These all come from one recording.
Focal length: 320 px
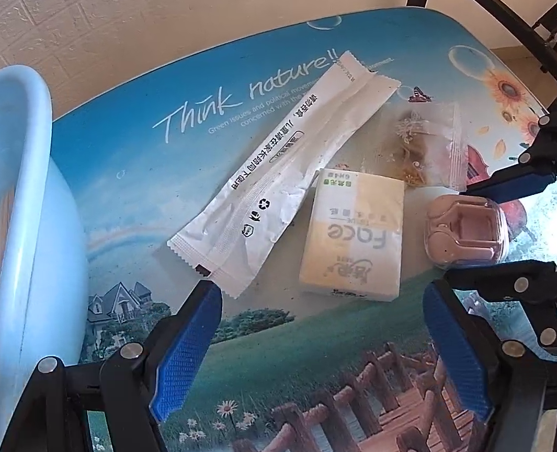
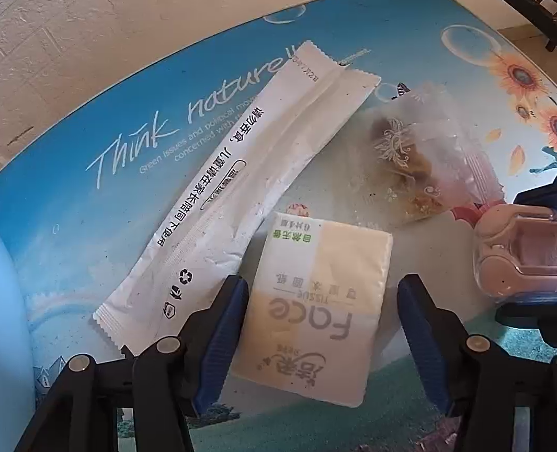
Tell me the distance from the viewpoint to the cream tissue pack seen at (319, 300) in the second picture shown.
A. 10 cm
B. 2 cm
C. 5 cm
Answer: A
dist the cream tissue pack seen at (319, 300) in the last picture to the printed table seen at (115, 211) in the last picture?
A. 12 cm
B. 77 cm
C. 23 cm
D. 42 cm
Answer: A
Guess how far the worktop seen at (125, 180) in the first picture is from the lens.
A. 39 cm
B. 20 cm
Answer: B
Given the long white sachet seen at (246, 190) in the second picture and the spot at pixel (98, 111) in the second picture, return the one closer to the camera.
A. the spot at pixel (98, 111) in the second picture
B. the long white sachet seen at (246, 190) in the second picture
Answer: B
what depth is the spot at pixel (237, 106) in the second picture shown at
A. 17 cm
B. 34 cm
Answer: A
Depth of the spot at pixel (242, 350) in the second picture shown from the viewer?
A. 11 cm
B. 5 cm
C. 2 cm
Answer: A
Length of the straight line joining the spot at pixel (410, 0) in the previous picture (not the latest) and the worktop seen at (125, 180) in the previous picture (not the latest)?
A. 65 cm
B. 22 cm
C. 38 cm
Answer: A
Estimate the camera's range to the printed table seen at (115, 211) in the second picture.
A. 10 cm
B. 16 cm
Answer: B
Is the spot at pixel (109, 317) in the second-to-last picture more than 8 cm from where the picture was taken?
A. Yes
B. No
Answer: A
